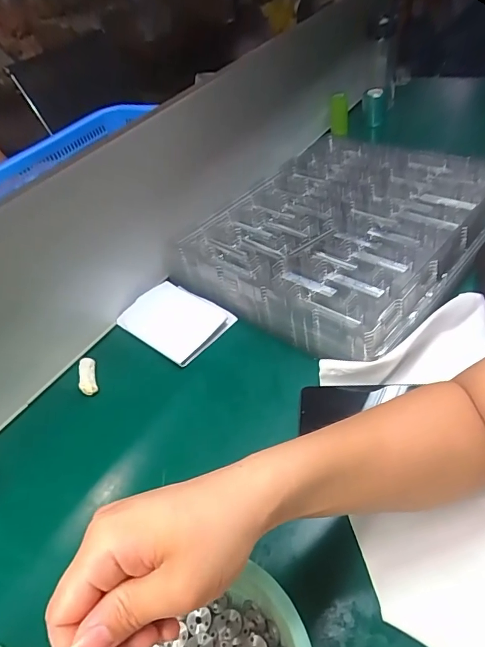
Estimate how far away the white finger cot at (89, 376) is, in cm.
56.1
